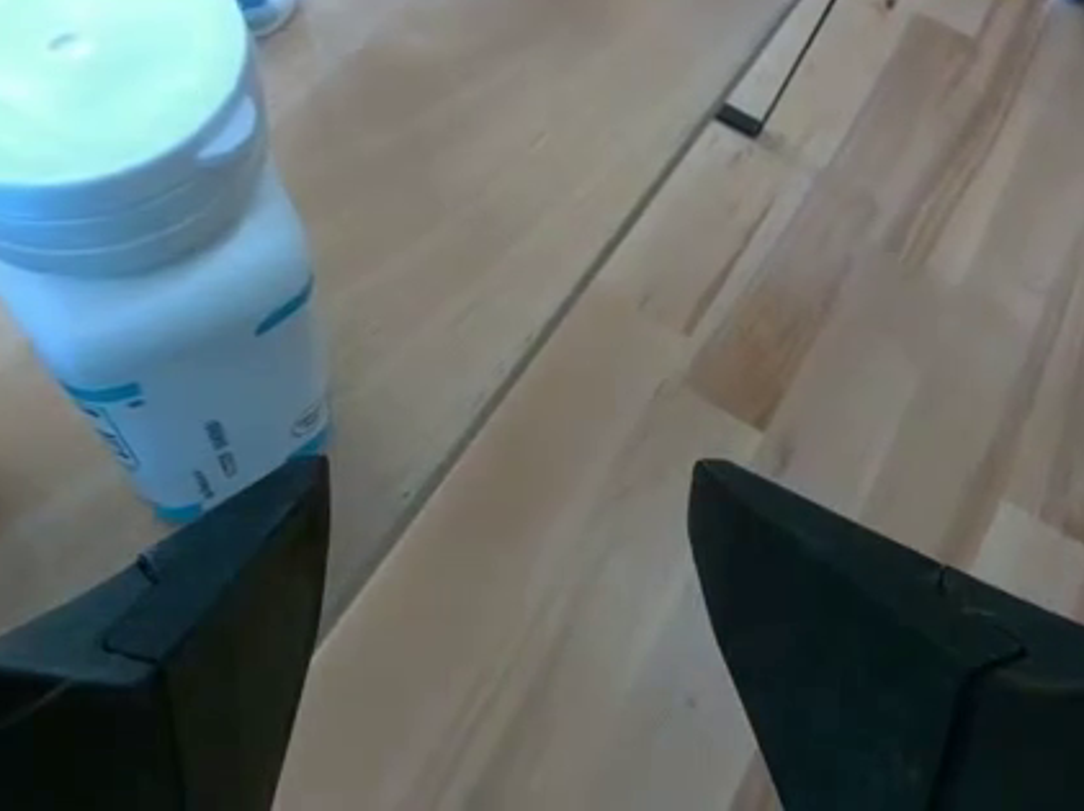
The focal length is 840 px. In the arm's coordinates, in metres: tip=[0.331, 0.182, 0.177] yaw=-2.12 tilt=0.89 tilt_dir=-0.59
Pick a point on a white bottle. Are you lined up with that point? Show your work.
White bottle: pixel (70, 99)
Where the gripper would land, going straight down: (453, 713)
Error right in the picture ≈ -0.052 m
Error up in the picture ≈ 0.028 m
Picture right, in the arm's axes = (cos(yaw), sin(yaw)) = (cos(-2.12), sin(-2.12)) = (-0.522, -0.853)
Picture up, in the arm's axes = (-sin(yaw), cos(yaw)) = (0.853, -0.522)
Move = error right × picture right + error up × picture up = -0.052 × (-0.522, -0.853) + 0.028 × (0.853, -0.522) = (0.051, 0.030) m
New position = tip + move = (0.331, 0.182) + (0.051, 0.030) = (0.382, 0.212) m
Distance to move = √(0.051² + 0.030²) = 0.059 m
Lined up (within 0.02 m)? 0.059 ≥ 0.02, so no
